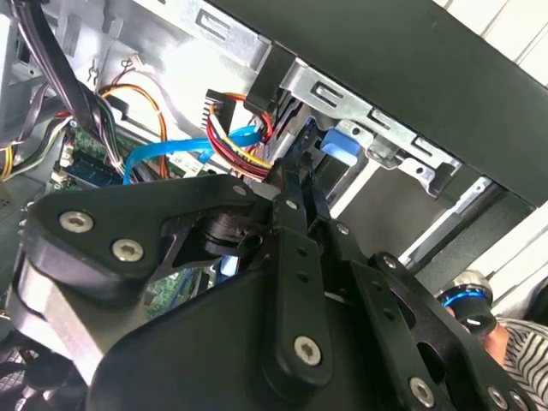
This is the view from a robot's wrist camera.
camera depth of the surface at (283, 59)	4.7 inches
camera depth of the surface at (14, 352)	13.2 inches
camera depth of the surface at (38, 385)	12.5 inches
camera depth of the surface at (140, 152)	7.2 inches
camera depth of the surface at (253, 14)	4.3 inches
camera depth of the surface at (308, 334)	2.6 inches
